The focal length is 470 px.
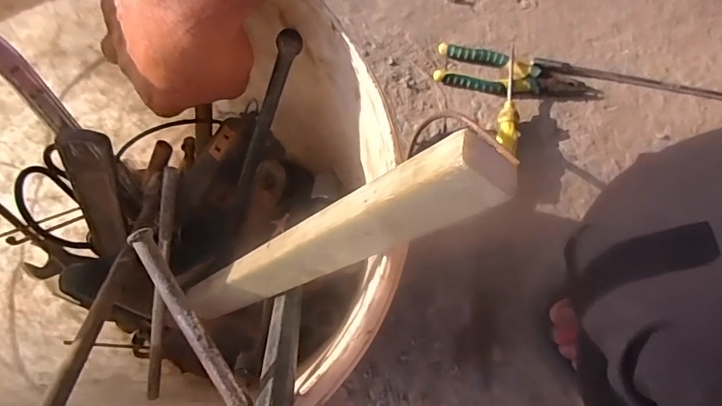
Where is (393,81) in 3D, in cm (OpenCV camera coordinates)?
(4.4, -16.4, 62.9)

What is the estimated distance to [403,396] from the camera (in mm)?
526

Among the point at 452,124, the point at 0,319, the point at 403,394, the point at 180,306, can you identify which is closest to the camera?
the point at 180,306

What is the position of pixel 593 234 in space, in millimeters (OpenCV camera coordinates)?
(112, 15, 222)

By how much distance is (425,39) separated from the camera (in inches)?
25.45

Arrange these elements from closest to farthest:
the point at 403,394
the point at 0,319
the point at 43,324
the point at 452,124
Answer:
the point at 0,319 → the point at 43,324 → the point at 403,394 → the point at 452,124

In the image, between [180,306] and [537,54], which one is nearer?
[180,306]

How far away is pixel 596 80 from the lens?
0.623 m

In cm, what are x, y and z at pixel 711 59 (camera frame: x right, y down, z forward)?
(48.4, -19.8, 63.4)

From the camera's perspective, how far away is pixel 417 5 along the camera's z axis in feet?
2.177

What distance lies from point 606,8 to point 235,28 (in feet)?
2.006

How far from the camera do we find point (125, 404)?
35.2 cm

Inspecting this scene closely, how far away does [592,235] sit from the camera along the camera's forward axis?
8.78 inches

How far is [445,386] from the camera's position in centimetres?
53.0

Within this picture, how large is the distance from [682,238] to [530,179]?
1.402 ft

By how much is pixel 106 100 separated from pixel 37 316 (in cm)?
18.8

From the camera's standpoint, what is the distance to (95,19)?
0.338m

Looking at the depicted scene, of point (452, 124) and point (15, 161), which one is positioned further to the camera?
point (452, 124)

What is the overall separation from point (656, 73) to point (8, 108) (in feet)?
2.384

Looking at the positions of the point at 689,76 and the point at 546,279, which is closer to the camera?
the point at 546,279

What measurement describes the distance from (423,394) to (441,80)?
1.301ft

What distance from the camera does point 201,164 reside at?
40.8 cm

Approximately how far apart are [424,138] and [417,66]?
0.353 ft
